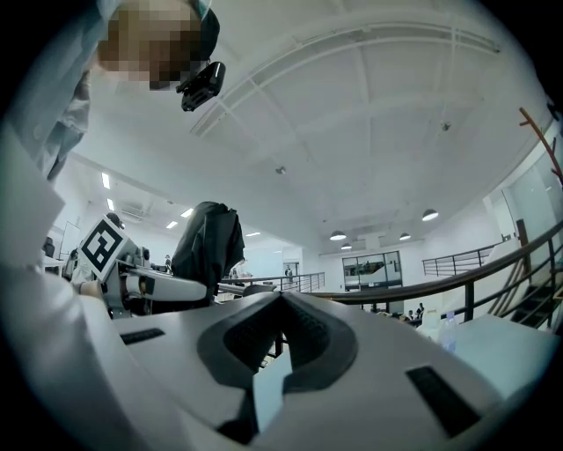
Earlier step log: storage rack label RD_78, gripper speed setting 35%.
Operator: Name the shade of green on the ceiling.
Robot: The ceiling isn't green; it is white.
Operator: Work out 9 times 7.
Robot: 9 times 7 is 63.
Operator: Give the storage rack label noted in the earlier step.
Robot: RD_78
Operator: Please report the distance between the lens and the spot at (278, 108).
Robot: roughly 1.86 m
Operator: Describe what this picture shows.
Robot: A fisheye view from a gripper shows a bright indoor space with a white ceiling, hanging lamps, dark railings, a person with a blurred face leaning in at the upper left, and a black-and-white square marker.
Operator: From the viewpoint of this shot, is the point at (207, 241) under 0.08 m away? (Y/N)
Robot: N
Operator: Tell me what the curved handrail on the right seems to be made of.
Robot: The handrail looks like it is made of dark brown wood.
